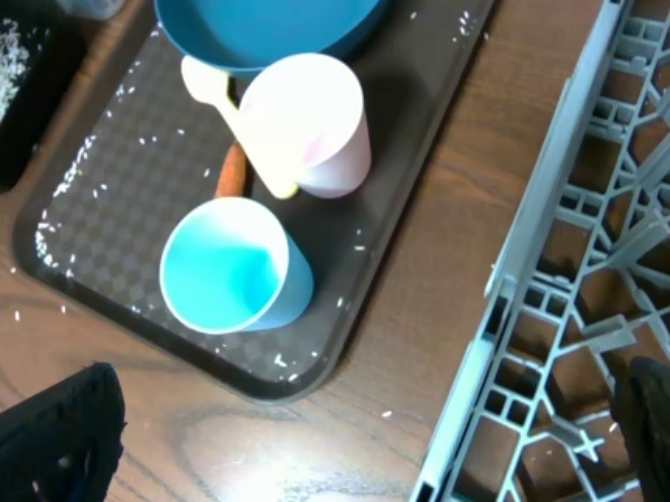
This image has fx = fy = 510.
Distance, please: fingertips to the pink cup near 300,103.
Approximately 268 mm.
lateral offset of the black tray near 104,227 from the gripper fingers?
207 mm to the left.
Relative to my gripper, is the light blue cup near 235,277 on the left or the right?
Left.
what depth is the light blue cup near 235,277 at
Approximately 339 mm.
How far ahead of the fingertips is the black tray near 104,227, measured along the gripper's pointing direction?
Approximately 290 mm.
